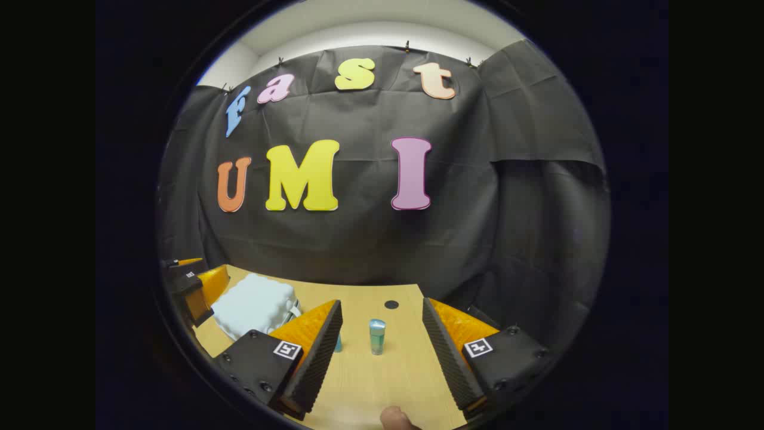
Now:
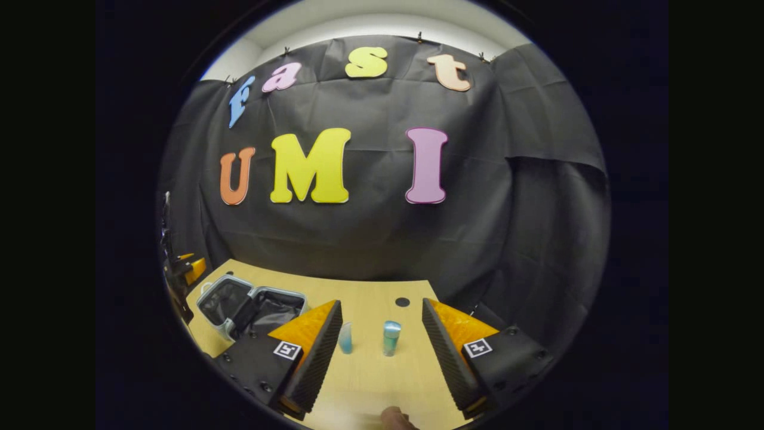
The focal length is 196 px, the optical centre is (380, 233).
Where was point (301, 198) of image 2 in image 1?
[294, 206]
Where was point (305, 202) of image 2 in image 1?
[298, 210]
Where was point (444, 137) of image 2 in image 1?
[428, 146]
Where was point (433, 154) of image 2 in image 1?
[417, 163]
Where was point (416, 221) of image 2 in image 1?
[403, 227]
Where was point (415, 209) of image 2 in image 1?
[401, 215]
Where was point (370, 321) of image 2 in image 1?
[360, 322]
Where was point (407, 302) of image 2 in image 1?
[396, 305]
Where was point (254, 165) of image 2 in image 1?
[250, 174]
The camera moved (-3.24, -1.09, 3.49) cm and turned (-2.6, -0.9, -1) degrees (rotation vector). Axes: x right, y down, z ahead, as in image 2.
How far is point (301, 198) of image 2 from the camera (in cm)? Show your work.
In image 1: (294, 206)
Lens distortion: small
Corrected for the turn = (294, 206) rotated by (2.6, 0.9, 1) degrees = (298, 196)
Shift in x = 298 − 301 = -3 px, too small to triangulate
Estimated depth ≈ 72.2 cm
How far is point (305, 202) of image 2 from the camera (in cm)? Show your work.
In image 1: (298, 210)
Lens distortion: small
Corrected for the turn = (298, 210) rotated by (2.6, 0.9, 1) degrees = (302, 200)
Shift in x = 302 − 305 = -3 px, too small to triangulate
Estimated depth ≈ 73.0 cm
